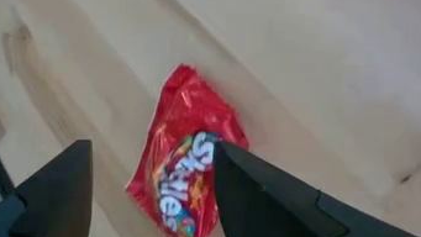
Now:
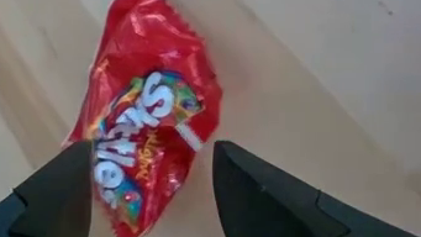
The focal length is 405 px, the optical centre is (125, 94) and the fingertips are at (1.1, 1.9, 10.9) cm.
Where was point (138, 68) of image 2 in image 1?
[189, 129]
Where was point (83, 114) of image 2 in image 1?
[144, 161]
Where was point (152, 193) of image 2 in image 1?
[202, 219]
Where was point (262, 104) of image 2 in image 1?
[278, 154]
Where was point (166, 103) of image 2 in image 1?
[210, 154]
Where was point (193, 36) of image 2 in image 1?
[226, 107]
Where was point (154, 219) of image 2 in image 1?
out of view
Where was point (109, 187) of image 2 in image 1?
[170, 215]
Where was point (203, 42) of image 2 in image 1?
[234, 111]
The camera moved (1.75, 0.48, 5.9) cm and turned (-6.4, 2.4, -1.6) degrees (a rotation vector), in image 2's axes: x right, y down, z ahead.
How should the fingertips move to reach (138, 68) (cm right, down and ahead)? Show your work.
Match in image 1: (189, 129)
Lens distortion: small
Corrected for the turn = (189, 129) rotated by (6.4, -2.4, 1.6) degrees = (171, 85)
Disparity in x = 171 - 138 = 33 px
Pixels from centre = 171 - 125 = 46 px
Depth = (focal length · move right - pixels from centre · move ahead) / disparity = (405 · 1.75 - 46 · 5.9) / 33 = (708.75 - 271.4) / 33 = 437.35 / 33 = 13.3 cm
Right of the camera = (x - centre x) · depth / focal length = (138 - 125) · 13.3 / 405 = 0.4 cm
Down from the camera = (y - centre y) · depth / focal length = (68 - 94) · 13.3 / 405 = -0.9 cm
From the fingertips = (right, down, depth) - fingertips = (0.4, -0.9, 13.3) - (1.1, 1.9, 10.9) = (-0.7, -2.8, 2.4) cm
If I closed now, would that point be between the fingertips? no
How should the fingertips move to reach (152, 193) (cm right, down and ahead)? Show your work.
Match in image 1: (202, 219)
Lens distortion: small
Corrected for the turn = (202, 219) rotated by (6.4, -2.4, 1.6) degrees = (180, 172)
Disparity in x = 180 - 152 = 28 px
Pixels from centre = 180 - 125 = 55 px
Depth = (focal length · move right - pixels from centre · move ahead) / disparity = (405 · 1.75 - 55 · 5.9) / 28 = (708.75 - 324.5) / 28 = 384.25 / 28 = 13.7 cm
Right of the camera = (x - centre x) · depth / focal length = (152 - 125) · 13.7 / 405 = 0.9 cm
Down from the camera = (y - centre y) · depth / focal length = (193 - 94) · 13.7 / 405 = 3.3 cm
From the fingertips = (right, down, depth) - fingertips = (0.9, 3.3, 13.7) - (1.1, 1.9, 10.9) = (-0.2, 1.4, 2.8) cm
If I closed now, would that point be between the fingertips? no
